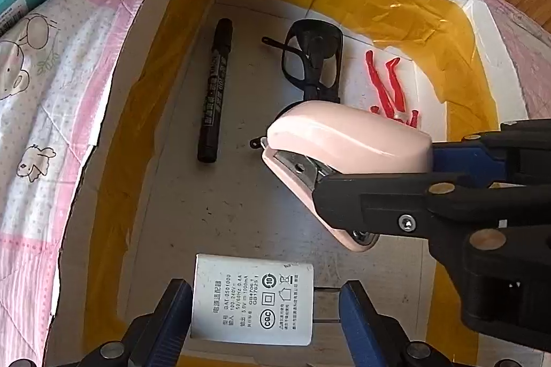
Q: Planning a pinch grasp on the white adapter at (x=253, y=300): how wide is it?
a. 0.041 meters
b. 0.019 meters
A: a
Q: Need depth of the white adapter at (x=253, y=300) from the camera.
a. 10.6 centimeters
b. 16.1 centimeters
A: a
